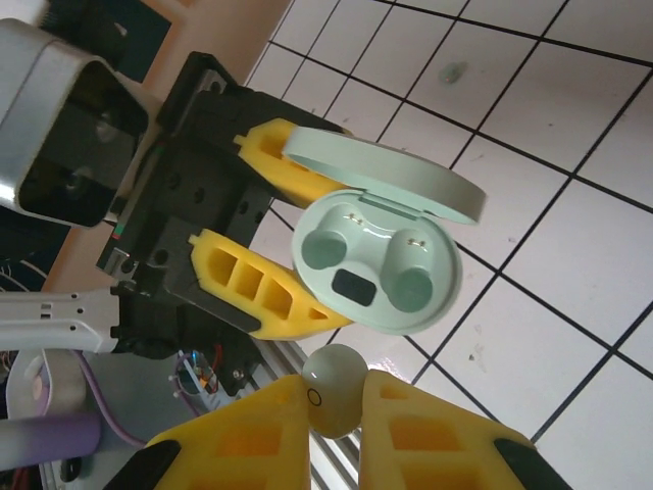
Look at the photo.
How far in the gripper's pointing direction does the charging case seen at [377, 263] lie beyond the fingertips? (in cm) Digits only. 4.4
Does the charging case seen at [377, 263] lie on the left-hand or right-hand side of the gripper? right
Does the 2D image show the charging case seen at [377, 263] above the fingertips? yes
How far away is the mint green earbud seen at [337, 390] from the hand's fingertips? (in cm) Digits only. 1.0
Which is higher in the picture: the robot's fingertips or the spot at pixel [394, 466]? the robot's fingertips
